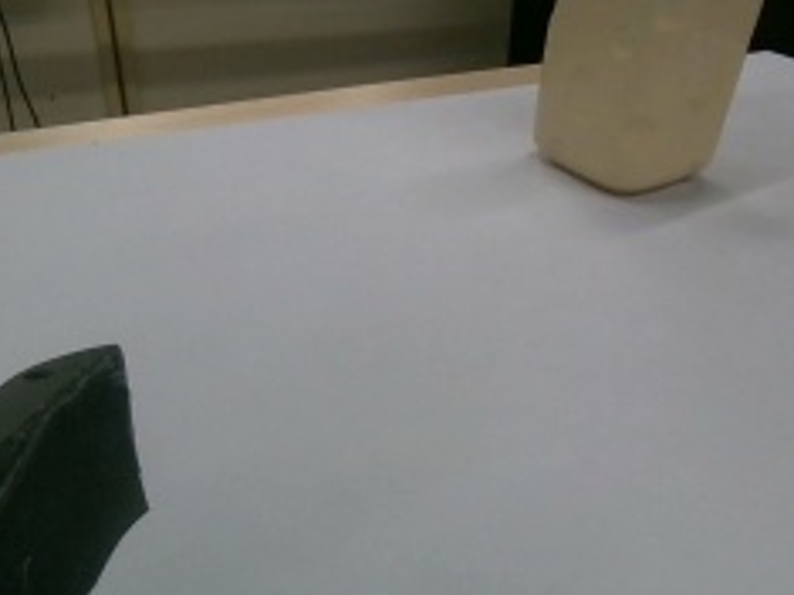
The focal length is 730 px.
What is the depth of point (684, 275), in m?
0.322
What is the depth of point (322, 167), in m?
0.393
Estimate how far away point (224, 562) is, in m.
0.186
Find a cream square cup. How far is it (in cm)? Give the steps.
Pixel: (643, 62)
Endpoints: (547, 33), (731, 92)
Span in the image = √((731 - 547)² + (92 - 33)²) = 193 px
Physical span ≈ 9.7 cm
Depth = focal length × physical span / span in the image = 730 × 9.7 / 193 = 36.7 cm
